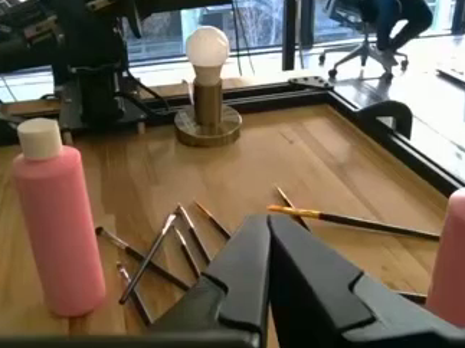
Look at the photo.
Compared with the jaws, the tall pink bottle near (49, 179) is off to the left.
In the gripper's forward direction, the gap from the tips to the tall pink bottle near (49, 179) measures 0.197 m.
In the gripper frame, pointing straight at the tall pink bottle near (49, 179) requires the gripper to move down.
